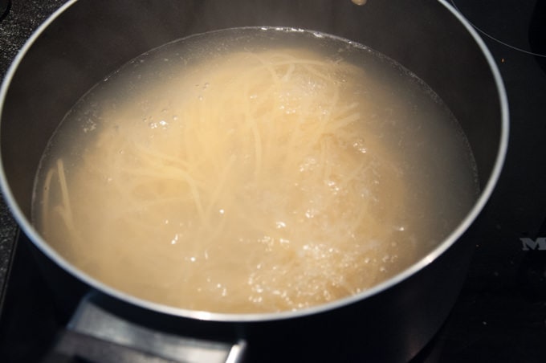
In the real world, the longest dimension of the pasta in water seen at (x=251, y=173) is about 21.5 centimetres.
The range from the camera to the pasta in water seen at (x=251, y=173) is 44.0 centimetres.
